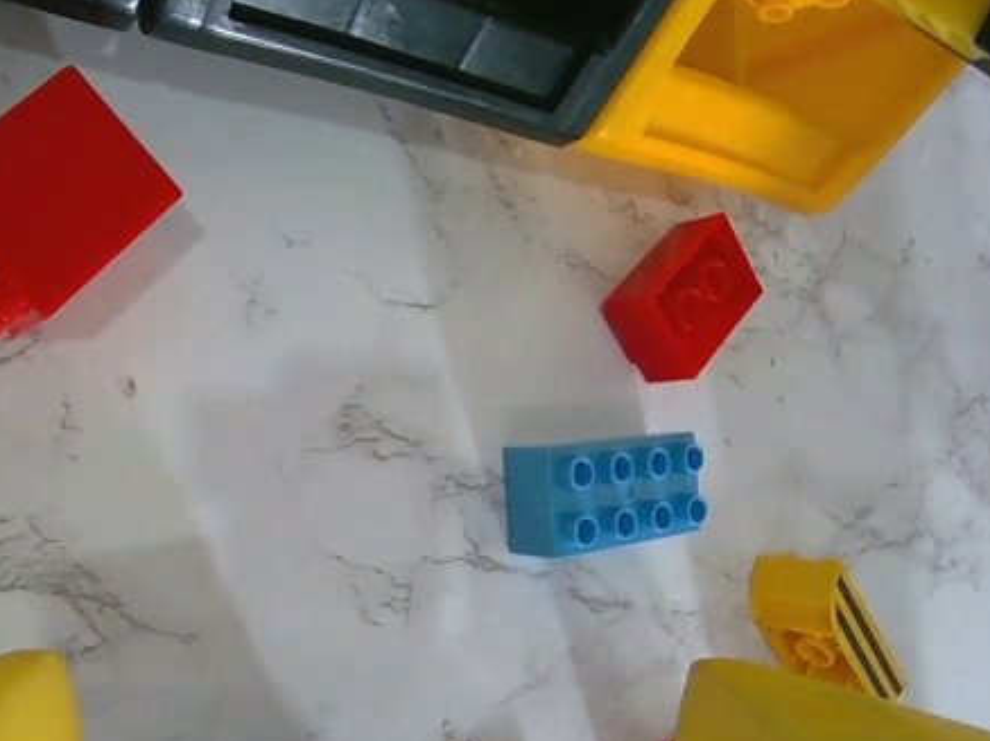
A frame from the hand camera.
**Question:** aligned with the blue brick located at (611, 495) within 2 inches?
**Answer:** no

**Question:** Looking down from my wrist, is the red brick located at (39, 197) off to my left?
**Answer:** yes

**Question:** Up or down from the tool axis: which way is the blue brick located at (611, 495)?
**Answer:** down

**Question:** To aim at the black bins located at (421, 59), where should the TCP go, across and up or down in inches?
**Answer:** right 0 inches; up 2 inches

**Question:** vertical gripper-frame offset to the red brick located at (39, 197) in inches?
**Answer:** up 1 inch

